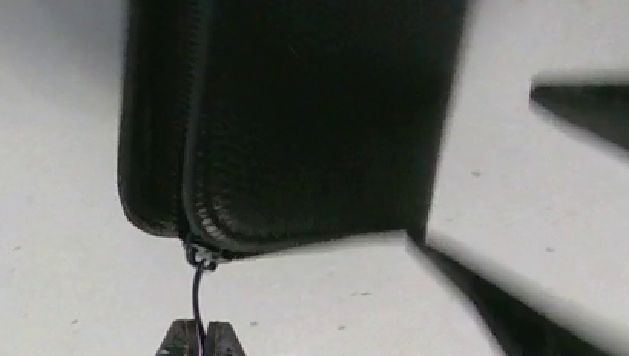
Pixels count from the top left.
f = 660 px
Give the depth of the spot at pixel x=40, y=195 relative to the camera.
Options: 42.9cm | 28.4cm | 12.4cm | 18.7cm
18.7cm

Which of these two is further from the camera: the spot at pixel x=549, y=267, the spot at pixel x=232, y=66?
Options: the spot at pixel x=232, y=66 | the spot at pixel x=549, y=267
the spot at pixel x=549, y=267

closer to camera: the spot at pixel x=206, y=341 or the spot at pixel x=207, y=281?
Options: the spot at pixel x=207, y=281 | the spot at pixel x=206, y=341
the spot at pixel x=206, y=341

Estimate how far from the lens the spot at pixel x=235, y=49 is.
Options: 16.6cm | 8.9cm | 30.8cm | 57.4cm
16.6cm

